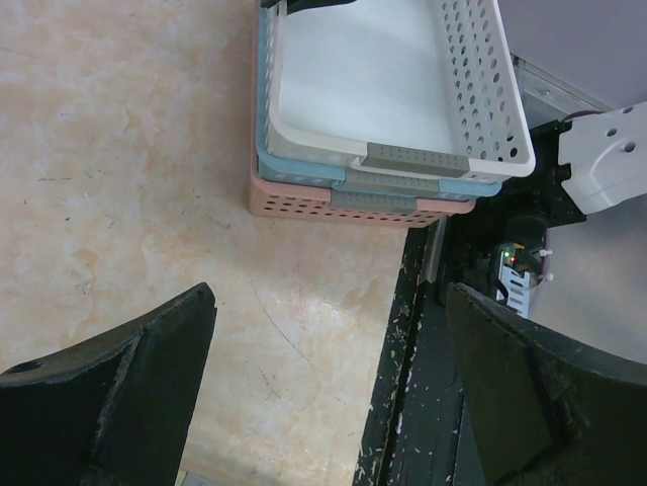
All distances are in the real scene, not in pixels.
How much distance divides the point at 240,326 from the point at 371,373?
131 millimetres

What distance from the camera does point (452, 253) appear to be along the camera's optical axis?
432 mm

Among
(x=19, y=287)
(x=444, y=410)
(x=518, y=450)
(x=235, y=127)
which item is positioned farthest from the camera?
(x=235, y=127)

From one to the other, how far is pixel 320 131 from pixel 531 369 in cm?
29.8

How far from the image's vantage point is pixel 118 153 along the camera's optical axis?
365mm

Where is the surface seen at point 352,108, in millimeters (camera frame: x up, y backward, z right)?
(126, -369, 22)

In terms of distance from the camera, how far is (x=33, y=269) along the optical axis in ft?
1.03

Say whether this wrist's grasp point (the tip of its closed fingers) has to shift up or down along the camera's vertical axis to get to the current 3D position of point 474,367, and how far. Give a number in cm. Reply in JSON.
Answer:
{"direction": "down", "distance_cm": 1.8}

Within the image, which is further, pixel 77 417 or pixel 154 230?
pixel 154 230

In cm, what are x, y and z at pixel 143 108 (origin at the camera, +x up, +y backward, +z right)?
(13.3, -38.6, -18.3)

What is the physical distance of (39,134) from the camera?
1.145 ft

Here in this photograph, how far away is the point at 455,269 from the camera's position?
0.43 metres

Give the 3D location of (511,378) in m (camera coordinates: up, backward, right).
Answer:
(-0.033, -0.095, 0.044)

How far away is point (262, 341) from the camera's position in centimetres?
35.2

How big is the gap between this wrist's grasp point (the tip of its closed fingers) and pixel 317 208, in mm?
201

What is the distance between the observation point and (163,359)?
0.344 ft

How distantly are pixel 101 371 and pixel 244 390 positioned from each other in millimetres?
277

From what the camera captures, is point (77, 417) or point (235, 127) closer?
point (77, 417)

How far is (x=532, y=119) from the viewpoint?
0.56 m

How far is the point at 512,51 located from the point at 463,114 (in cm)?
29.2

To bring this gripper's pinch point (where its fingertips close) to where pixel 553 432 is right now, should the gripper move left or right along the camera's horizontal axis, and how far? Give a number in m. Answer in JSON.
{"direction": "right", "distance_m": 0.043}

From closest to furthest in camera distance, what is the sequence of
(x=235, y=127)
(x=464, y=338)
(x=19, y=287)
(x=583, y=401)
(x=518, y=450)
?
(x=583, y=401) < (x=518, y=450) < (x=464, y=338) < (x=19, y=287) < (x=235, y=127)

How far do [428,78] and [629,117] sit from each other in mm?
190

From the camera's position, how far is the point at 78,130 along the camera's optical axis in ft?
1.18

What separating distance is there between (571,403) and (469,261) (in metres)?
0.38

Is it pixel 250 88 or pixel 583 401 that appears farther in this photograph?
pixel 250 88

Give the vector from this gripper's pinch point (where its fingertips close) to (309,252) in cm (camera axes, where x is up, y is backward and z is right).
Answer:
(1.0, -24.3, -2.0)
